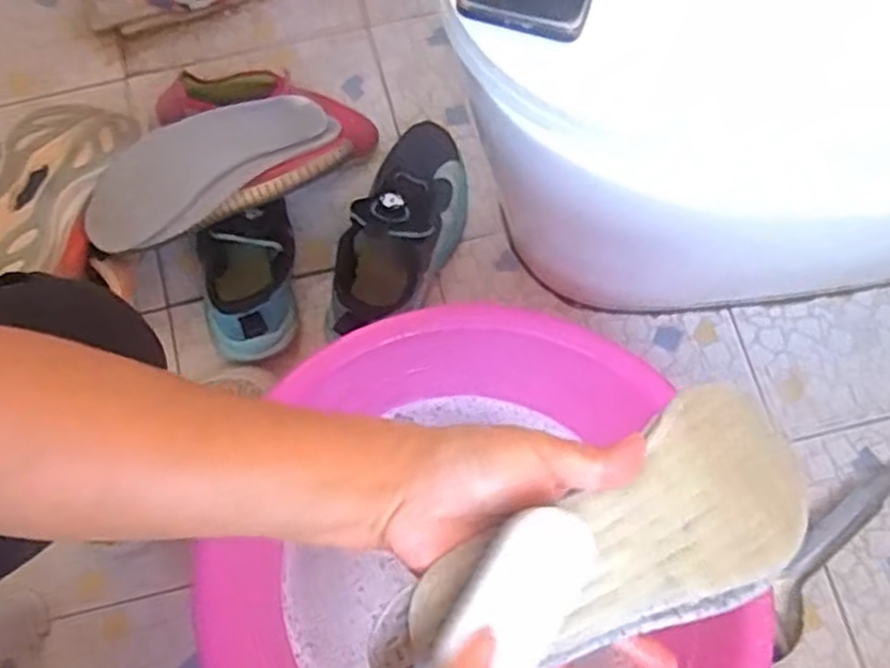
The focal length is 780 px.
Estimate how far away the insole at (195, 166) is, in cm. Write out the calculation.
Endpoints: (84, 230), (329, 113)
Real size ≈ 26.9 cm
Size in the image = √((329 - 84)² + (230 - 113)²) = 272 px
Distance from the camera = focal length · real size / size in the image = 780 · 26.9 / 272 = 77.1 cm
